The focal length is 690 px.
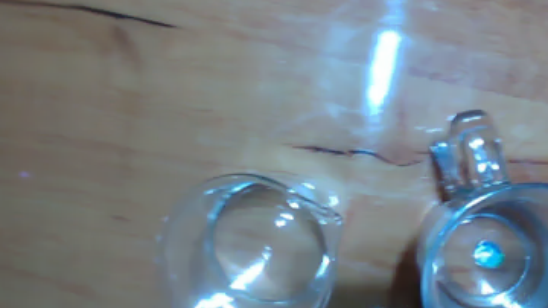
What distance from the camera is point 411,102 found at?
420 mm

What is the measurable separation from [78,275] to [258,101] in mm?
160

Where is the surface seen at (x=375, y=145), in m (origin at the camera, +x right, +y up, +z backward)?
(0.062, 0.005, -0.422)

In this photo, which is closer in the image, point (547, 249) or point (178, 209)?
point (547, 249)

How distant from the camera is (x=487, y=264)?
413mm

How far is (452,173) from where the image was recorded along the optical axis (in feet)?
1.361

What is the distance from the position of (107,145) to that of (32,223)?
70 millimetres

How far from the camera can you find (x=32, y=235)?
444 mm

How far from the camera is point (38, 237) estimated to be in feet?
1.455

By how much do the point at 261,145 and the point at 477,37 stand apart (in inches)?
5.74

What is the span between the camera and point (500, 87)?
41.5cm

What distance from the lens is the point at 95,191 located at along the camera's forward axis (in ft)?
1.442

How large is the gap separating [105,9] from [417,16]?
0.639 ft

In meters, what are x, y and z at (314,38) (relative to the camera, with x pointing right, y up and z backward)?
(0.025, 0.071, -0.426)

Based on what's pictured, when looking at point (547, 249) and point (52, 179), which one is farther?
point (52, 179)

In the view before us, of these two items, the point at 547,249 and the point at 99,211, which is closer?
the point at 547,249

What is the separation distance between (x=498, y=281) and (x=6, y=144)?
32.0 centimetres

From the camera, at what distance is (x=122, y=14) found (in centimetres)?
43.7

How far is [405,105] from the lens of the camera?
420 millimetres

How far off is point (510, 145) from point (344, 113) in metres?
0.101

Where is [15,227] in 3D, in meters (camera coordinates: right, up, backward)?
(-0.167, -0.048, -0.445)
